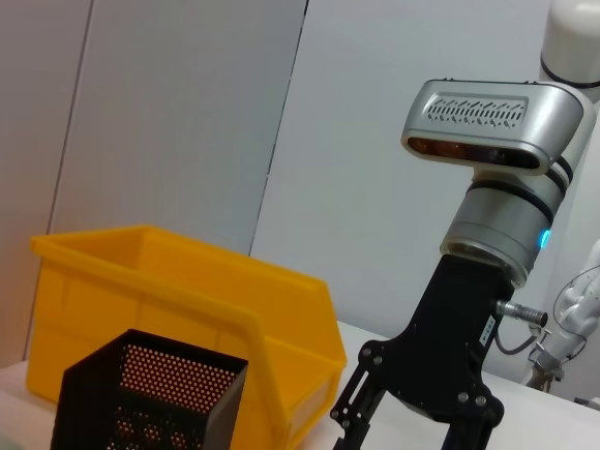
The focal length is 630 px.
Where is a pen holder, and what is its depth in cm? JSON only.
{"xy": [145, 399], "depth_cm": 28.6}
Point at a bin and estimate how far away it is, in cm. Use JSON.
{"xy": [186, 304], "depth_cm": 41.7}
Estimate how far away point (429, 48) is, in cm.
82.0
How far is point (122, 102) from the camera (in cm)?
56.0
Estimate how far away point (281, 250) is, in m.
0.894
